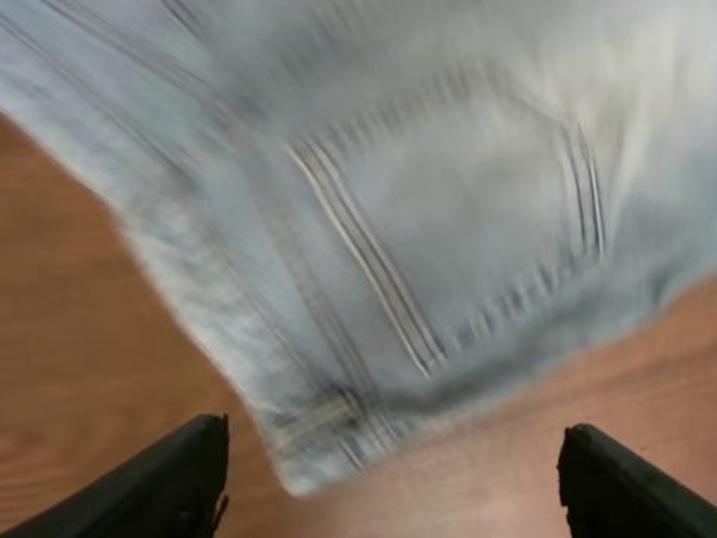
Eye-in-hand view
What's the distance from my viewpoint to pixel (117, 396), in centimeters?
Around 30 centimeters.
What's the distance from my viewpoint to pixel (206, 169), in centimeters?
Around 28 centimeters.
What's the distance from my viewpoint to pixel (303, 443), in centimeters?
Around 29 centimeters.
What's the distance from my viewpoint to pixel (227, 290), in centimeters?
Around 28 centimeters.
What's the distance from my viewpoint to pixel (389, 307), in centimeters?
Around 27 centimeters.
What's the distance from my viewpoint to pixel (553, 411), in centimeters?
Around 26 centimeters.
